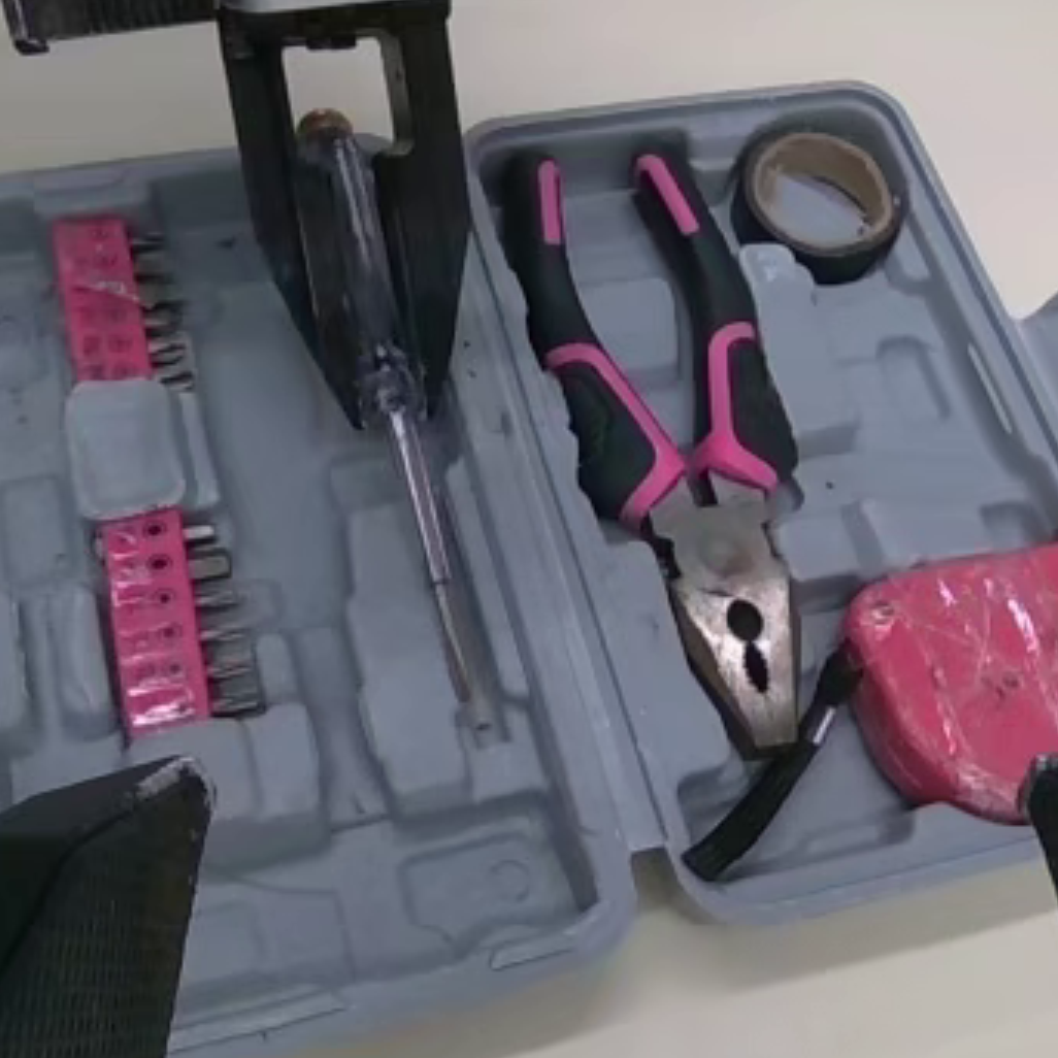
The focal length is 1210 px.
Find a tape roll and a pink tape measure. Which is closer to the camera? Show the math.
Tape roll: pixel (815, 184), depth: about 30.9 cm
Pink tape measure: pixel (988, 651), depth: about 25.0 cm
Depths: 25.0 < 30.9
Answer: pink tape measure
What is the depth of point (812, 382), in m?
0.28
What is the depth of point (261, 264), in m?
0.28
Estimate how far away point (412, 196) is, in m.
0.23
